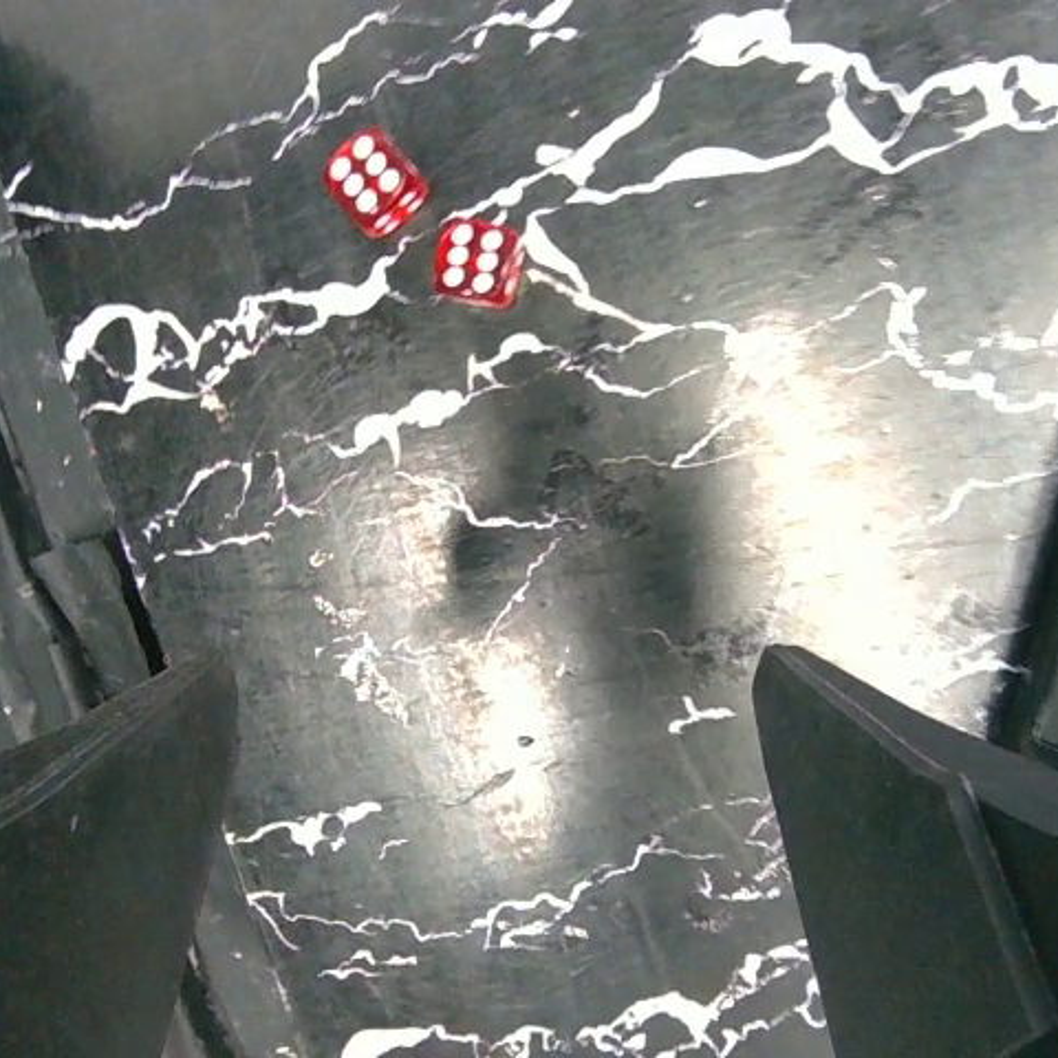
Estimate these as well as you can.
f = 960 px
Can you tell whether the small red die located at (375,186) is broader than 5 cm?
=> no
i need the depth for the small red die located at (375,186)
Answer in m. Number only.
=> 0.214
